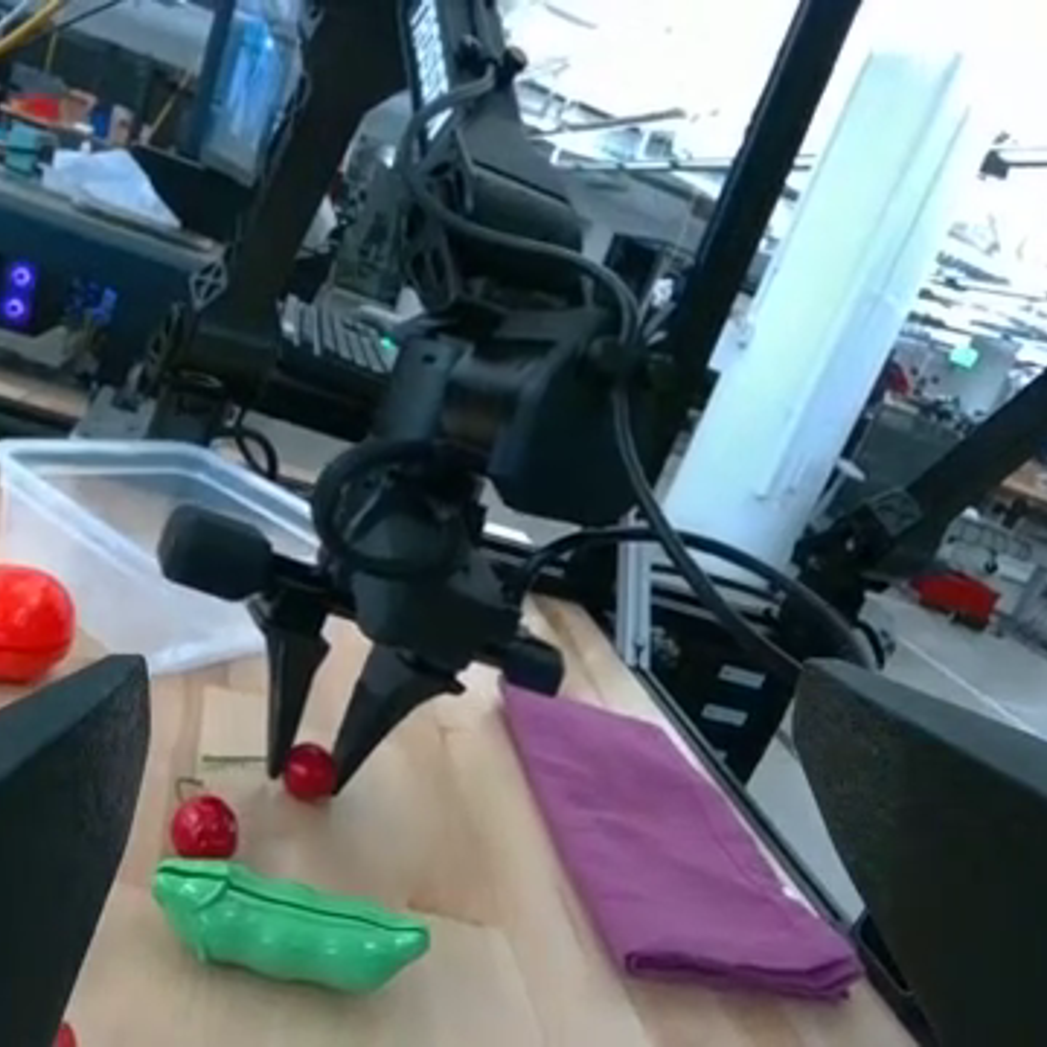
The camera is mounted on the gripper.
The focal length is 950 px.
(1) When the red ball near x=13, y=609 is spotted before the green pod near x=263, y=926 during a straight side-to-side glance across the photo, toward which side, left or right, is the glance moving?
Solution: right
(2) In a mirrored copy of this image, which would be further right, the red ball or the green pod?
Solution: the red ball
